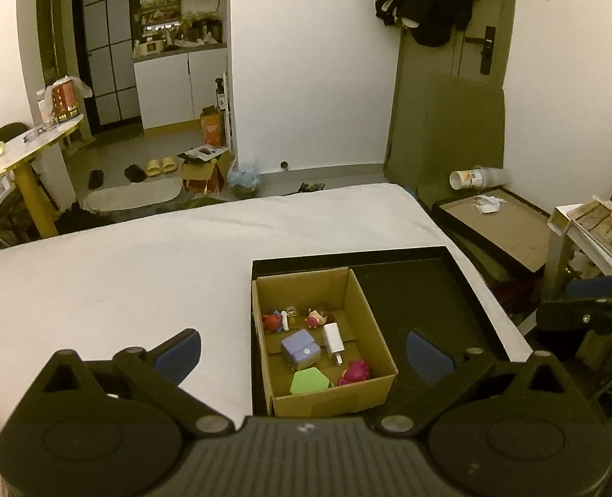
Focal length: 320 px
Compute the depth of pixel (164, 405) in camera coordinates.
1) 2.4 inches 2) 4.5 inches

1

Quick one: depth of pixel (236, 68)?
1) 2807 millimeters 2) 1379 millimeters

2

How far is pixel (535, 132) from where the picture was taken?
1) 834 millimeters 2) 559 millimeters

1

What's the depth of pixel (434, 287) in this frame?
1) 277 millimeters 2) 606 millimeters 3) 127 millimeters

2

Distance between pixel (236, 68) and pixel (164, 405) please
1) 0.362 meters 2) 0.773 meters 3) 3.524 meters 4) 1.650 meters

4

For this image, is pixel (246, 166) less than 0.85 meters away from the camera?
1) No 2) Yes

1

